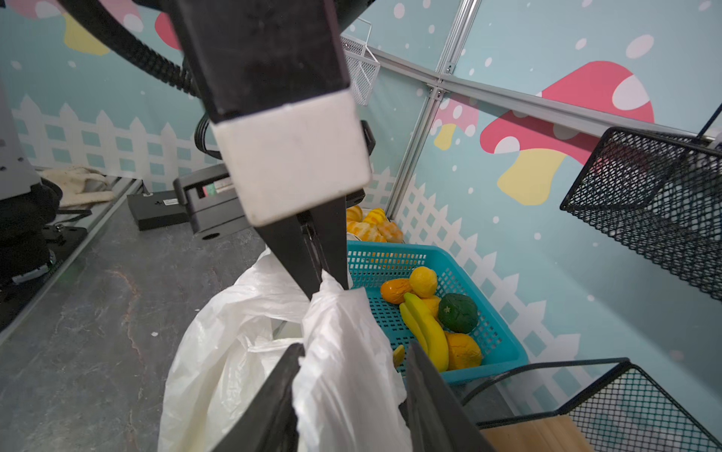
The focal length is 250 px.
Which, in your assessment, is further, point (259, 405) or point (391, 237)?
point (391, 237)

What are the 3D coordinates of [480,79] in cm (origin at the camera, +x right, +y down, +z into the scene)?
(30.2, -30.8, 60.9)

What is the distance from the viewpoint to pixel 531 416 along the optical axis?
25.3cm

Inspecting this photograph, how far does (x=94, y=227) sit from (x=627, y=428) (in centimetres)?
91.3

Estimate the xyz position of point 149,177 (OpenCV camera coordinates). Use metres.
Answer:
(-0.534, -0.095, 0.656)

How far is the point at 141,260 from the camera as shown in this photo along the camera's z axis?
464mm

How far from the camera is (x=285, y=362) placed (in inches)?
2.94

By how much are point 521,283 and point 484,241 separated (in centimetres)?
10.9

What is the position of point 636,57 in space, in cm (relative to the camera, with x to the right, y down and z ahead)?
(40.1, -21.1, 35.9)

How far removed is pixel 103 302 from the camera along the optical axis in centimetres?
38.7

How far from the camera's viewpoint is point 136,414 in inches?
11.64

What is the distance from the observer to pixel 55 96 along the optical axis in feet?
1.737

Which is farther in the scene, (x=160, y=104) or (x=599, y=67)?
(x=160, y=104)

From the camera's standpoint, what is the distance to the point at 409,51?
0.664 metres

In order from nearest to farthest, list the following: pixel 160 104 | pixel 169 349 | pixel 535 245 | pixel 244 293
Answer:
pixel 244 293, pixel 169 349, pixel 535 245, pixel 160 104

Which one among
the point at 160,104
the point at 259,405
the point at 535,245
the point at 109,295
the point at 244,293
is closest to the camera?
the point at 259,405

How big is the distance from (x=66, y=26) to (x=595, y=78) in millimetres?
951

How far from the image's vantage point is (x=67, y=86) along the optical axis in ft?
1.727

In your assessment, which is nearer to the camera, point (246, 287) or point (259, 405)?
point (259, 405)

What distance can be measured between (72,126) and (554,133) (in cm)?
99.3

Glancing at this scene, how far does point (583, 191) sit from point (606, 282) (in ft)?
0.659

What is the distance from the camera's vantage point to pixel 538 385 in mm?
434

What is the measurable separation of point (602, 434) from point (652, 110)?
1.389 feet
